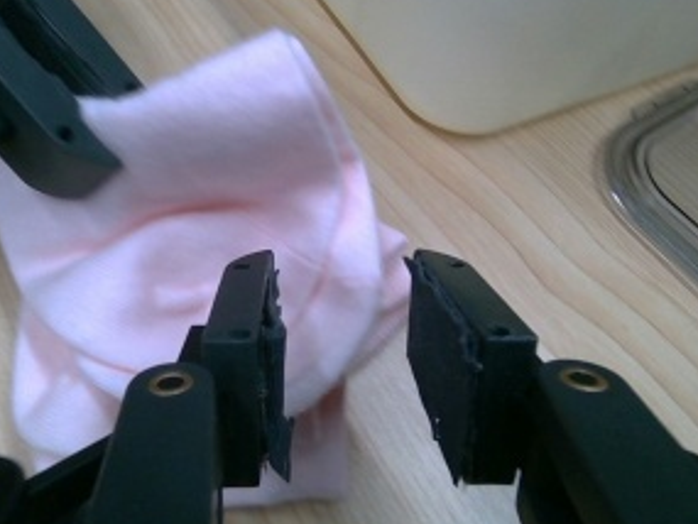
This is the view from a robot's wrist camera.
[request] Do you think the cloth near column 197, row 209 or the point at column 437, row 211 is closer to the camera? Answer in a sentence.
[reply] Between the point at column 437, row 211 and the cloth near column 197, row 209, the nearer to the camera turns out to be the cloth near column 197, row 209.
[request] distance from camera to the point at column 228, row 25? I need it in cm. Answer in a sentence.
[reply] The point at column 228, row 25 appears at a camera distance of 19 cm.
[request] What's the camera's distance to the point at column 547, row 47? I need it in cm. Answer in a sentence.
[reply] The point at column 547, row 47 has a depth from the camera of 15 cm.
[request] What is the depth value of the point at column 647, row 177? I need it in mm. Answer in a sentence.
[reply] The point at column 647, row 177 has a depth from the camera of 185 mm.
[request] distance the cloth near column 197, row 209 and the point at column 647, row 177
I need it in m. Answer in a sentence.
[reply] Going straight from the cloth near column 197, row 209 to the point at column 647, row 177 covers 0.15 m.
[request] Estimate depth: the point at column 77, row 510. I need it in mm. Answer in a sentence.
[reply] Seen from the camera, the point at column 77, row 510 lies at a depth of 58 mm.
